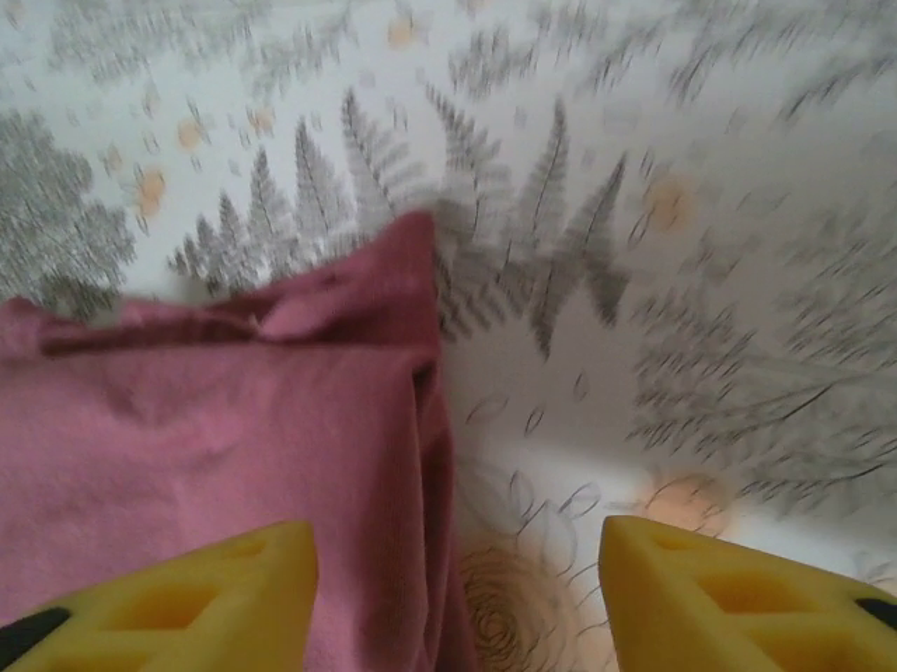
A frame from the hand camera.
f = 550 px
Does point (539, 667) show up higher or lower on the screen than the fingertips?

Lower.

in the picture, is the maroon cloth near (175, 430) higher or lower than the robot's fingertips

Higher.

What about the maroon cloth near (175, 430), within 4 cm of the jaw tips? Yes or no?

No.

